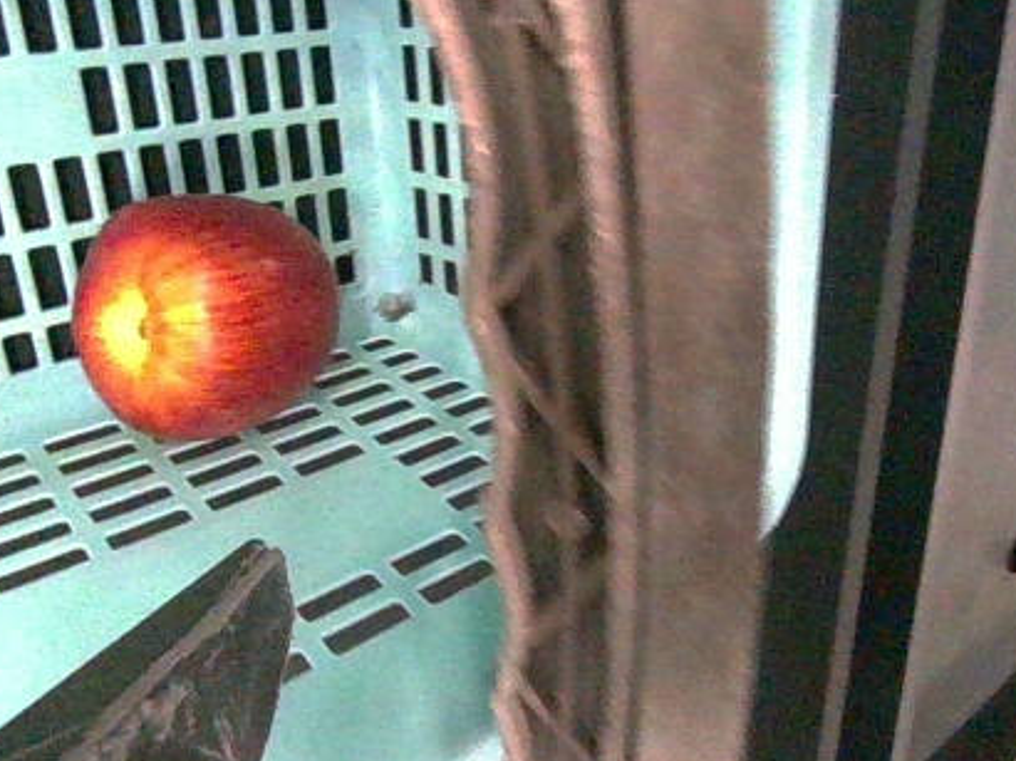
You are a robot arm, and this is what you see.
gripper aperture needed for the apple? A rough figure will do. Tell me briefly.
8 cm wide.
